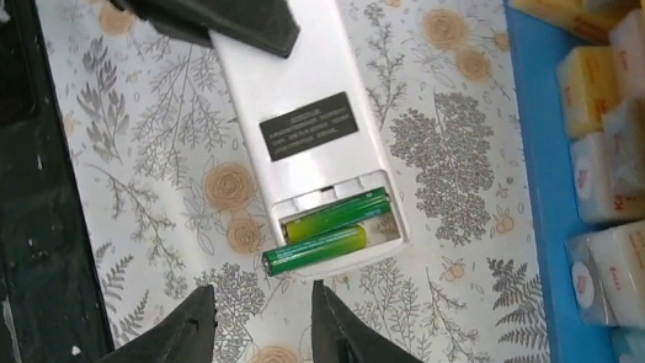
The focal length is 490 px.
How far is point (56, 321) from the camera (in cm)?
35.9
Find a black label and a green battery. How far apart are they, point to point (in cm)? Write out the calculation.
Black label: at (323, 122), depth ≈ 19.2 cm
Green battery: at (372, 203), depth ≈ 19.2 cm
Difference across the image ≈ 3.8 cm
Depth difference = 19.2 - 19.2 = 0.0 cm
Distance = √(difference across the image² + depth difference²) = √(3.8² + 0.0²) = 3.8 cm
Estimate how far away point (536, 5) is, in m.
0.403
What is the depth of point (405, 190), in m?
0.392
